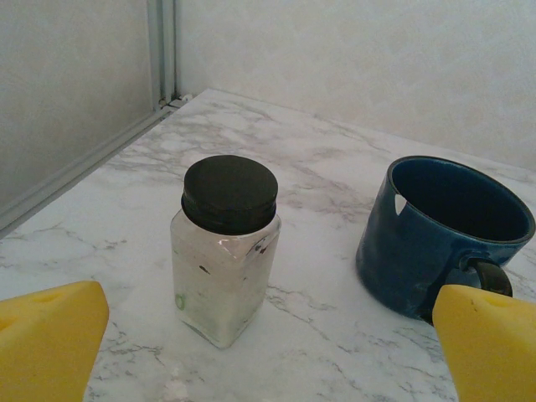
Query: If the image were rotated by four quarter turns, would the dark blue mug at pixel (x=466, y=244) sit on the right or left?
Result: right
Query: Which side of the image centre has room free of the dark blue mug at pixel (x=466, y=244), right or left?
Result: left
